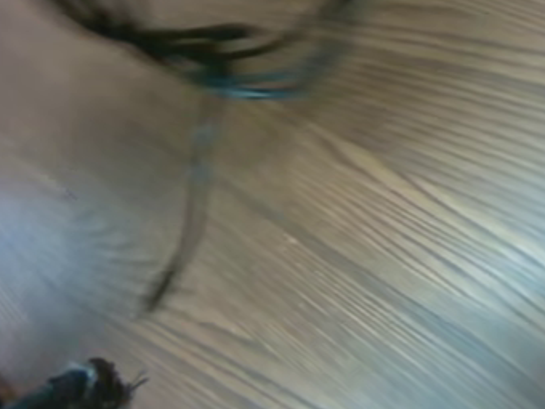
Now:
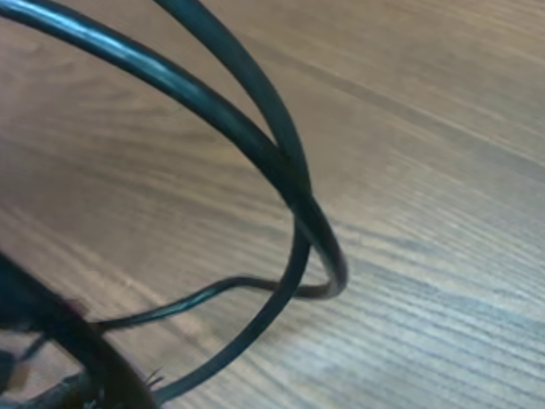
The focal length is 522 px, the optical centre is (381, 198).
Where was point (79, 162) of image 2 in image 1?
[257, 22]
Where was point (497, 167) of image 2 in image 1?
out of view
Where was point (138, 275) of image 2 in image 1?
[315, 116]
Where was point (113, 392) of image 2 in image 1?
on the gripper
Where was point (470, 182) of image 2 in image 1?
out of view
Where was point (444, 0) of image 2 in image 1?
out of view
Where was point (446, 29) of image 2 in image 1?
out of view
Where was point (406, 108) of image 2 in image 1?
out of view
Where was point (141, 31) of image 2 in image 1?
out of view
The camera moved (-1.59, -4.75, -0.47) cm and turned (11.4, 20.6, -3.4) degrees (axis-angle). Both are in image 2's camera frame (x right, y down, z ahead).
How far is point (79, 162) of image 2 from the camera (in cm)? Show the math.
Match in image 1: (257, 22)
Lens distortion: small
With the camera's turn undone = (257, 22) rotated by (-11.4, -20.6, 3.4) degrees = (52, 100)
Shift in y = 100 - 162 = -62 px
Pixels from centre = 100 - 198 = -98 px
Depth = (focal length × move down - pixels from centre × move ahead) / shift = (522 × (-4.75) - (-98) × (-0.47)) / (-62) = (-2479.5 - 46.06) / (-62) = -2525.56 / (-62) = 40.7 cm
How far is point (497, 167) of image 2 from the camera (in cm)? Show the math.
Match in image 1: out of view, so can't triangulate
Depth ≈ 39.1 cm
